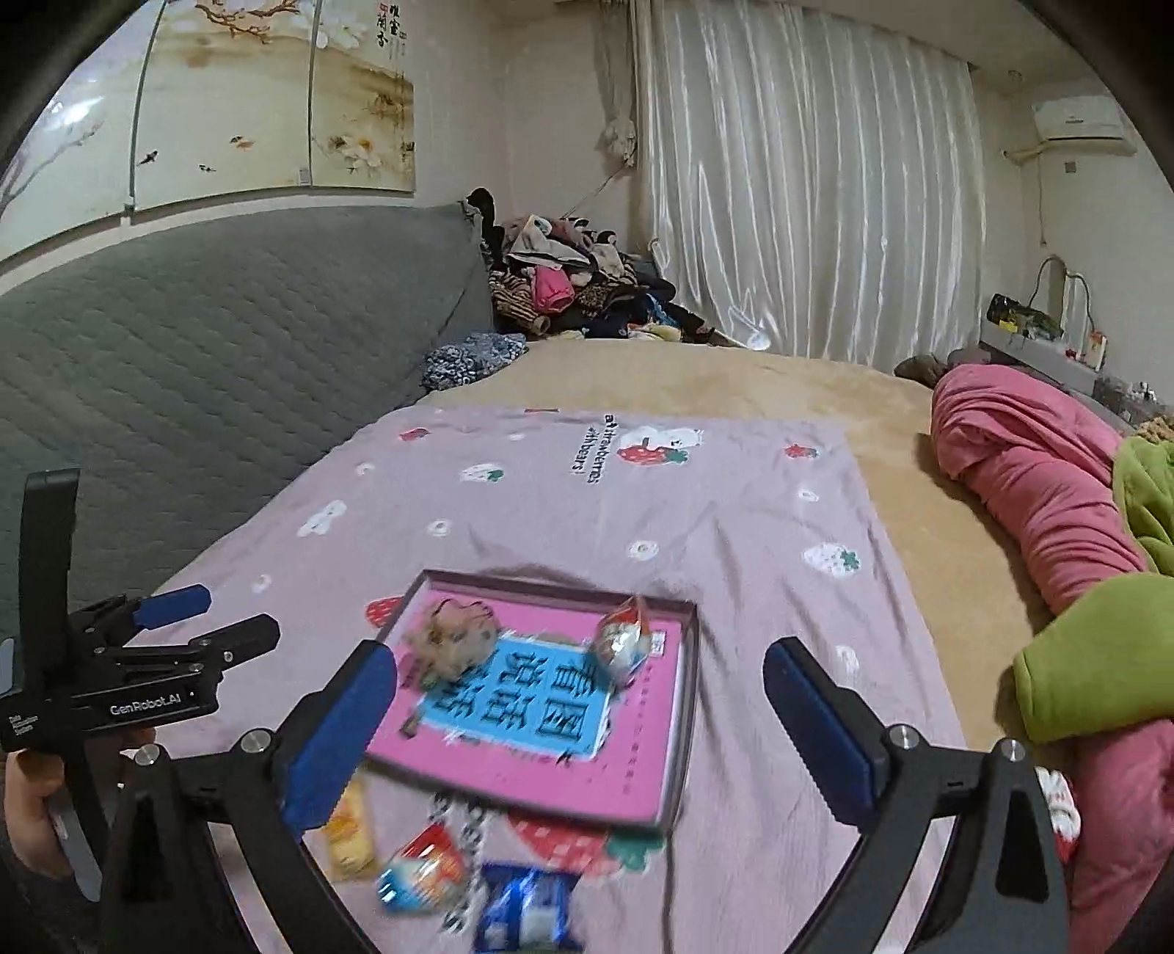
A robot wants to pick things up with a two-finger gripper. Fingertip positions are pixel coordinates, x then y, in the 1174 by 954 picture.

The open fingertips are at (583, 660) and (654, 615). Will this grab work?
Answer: Yes

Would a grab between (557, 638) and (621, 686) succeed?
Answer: No

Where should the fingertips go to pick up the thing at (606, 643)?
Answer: [[588, 635], [662, 653]]

